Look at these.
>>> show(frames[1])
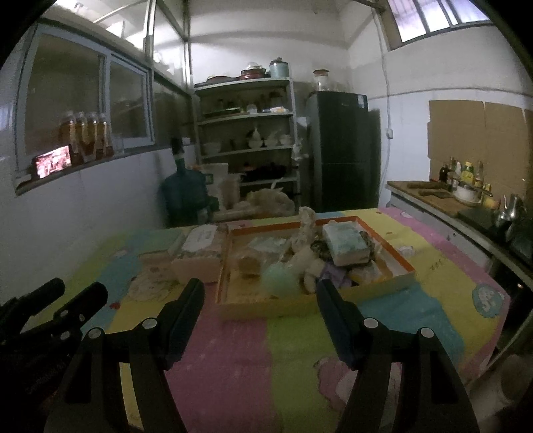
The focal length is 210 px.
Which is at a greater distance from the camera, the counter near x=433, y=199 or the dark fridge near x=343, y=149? The dark fridge
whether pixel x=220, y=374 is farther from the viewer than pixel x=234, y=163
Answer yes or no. No
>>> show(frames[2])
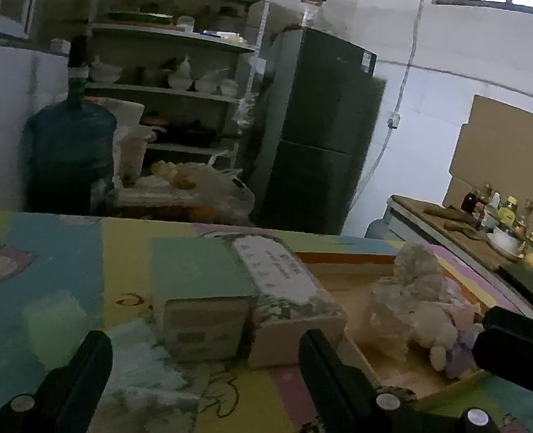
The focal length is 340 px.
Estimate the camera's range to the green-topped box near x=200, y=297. 22.2 centimeters
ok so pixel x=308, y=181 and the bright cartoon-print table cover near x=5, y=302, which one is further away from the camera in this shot Pixel x=308, y=181
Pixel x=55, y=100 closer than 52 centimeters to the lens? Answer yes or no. No
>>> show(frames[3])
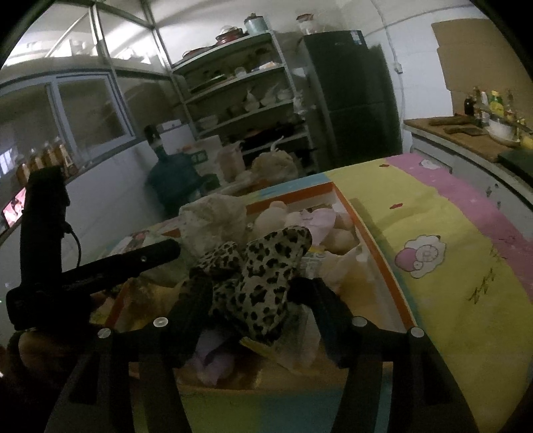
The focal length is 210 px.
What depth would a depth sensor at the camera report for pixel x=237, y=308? 11.1 centimeters
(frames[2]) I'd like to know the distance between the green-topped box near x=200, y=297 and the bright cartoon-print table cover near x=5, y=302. 19.4 centimeters
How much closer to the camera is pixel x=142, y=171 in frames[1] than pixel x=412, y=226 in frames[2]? 45.5 centimeters
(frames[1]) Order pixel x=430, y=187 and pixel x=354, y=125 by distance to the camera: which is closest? Pixel x=430, y=187
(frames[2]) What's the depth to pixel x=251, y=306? 24.9 centimeters
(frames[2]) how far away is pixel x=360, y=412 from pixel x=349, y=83 215.4 centimeters
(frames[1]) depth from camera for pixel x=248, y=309 24.6 centimeters
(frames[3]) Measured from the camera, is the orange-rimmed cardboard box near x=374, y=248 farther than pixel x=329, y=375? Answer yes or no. Yes
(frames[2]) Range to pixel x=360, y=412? 7.3 centimeters
